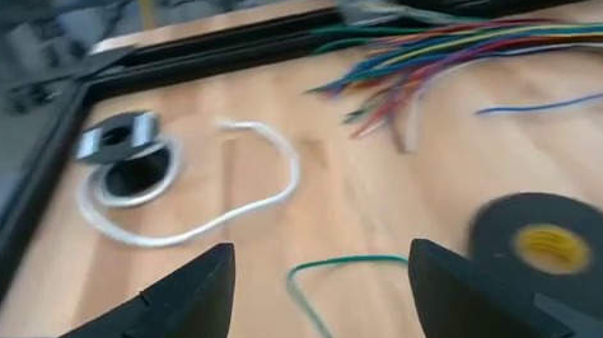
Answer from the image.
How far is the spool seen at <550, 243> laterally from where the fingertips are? Right: 12.4 cm
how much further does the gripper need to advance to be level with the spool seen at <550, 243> Approximately 9.3 cm
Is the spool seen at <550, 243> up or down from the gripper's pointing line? Down
